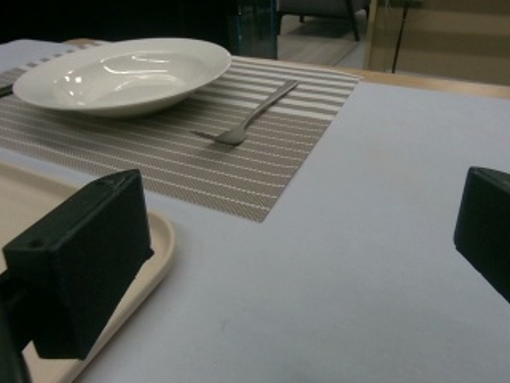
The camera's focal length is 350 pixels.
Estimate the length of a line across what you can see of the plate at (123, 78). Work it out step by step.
Actual size: about 19.9 cm
Opposite edges: (13, 89), (227, 69)
Apparent size = sqrt((227 - 13)^2 + (89 - 69)^2) = 215 px
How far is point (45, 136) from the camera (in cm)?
31.7
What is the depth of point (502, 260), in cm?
8.0
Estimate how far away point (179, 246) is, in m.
0.204
